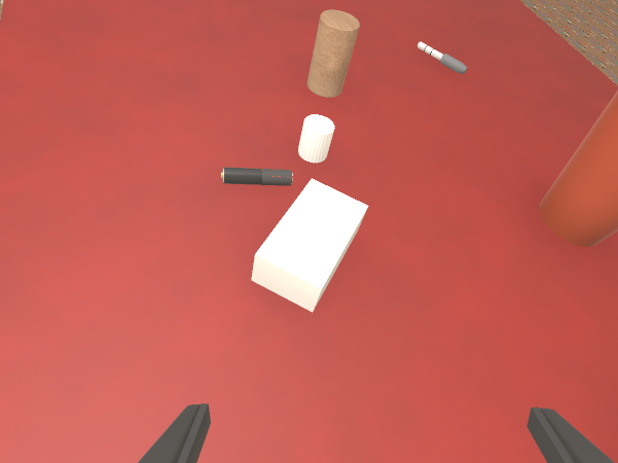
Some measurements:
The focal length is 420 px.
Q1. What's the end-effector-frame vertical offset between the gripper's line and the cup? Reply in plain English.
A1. In the gripper frame, the vertical correction needed to align with the cup is 18 mm up.

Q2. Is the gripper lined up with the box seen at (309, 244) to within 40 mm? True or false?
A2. true

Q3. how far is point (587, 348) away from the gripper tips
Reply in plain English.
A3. Distance from the fingertips to point (587, 348): 216 mm.

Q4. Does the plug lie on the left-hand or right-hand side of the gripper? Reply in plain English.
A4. Horizontally, the plug is offset from the gripper to the right.

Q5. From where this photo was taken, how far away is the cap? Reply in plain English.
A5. Looking through the camera, the cap is about 284 mm away.

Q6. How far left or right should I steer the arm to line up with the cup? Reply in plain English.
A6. The off-center distance of the cup from the gripper centerline is 160 mm to the right.

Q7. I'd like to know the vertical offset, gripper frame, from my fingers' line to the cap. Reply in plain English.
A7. Aligning the fingers with the cap, as seen in the wrist camera, takes a vertical move of 36 mm up.

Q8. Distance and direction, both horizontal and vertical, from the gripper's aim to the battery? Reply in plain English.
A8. You point straight at the battery after moving 56 mm to the left and 15 mm up.

